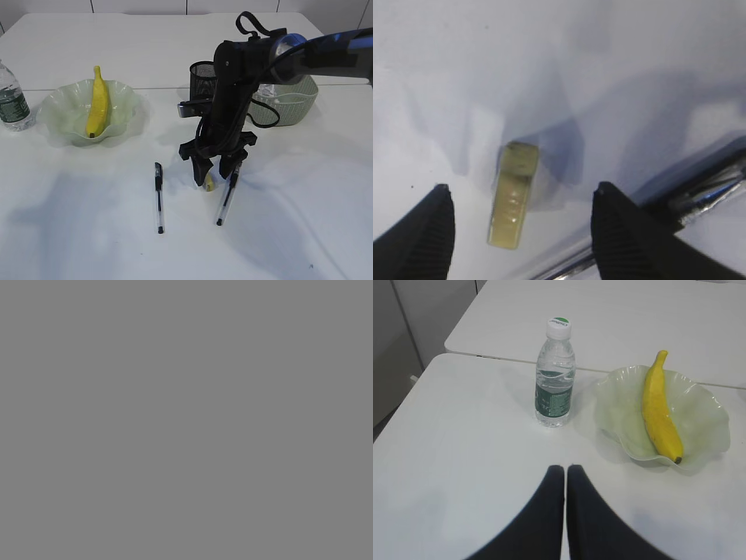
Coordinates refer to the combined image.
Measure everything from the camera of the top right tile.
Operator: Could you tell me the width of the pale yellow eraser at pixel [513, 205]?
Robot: 0.011m
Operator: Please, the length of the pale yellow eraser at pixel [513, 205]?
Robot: 0.038m
